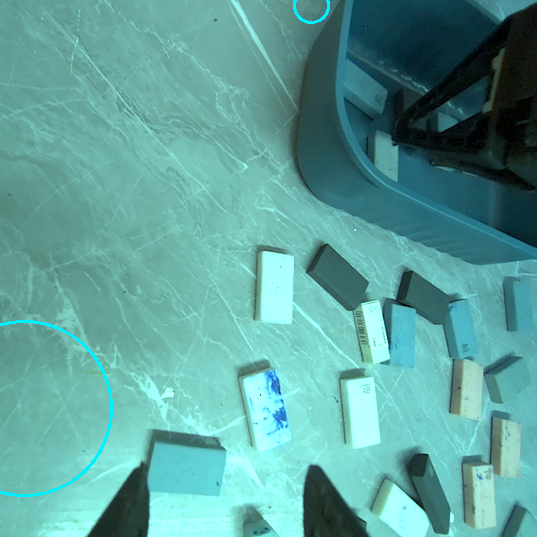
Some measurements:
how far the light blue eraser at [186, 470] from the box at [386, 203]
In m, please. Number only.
0.197
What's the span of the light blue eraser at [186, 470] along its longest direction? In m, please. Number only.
0.044
